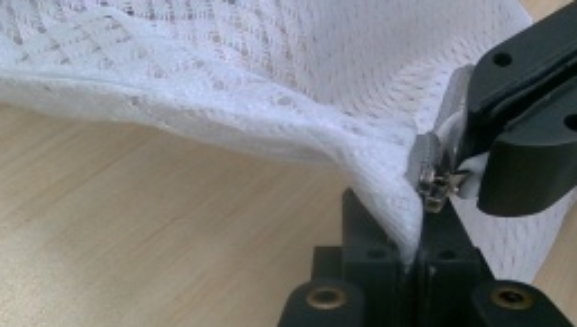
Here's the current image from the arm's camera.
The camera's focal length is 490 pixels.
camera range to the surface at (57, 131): 0.154 meters
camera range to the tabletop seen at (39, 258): 0.136 meters
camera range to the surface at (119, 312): 0.137 meters
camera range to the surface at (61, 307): 0.132 meters
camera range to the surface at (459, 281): 0.071 meters
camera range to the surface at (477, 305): 0.065 meters
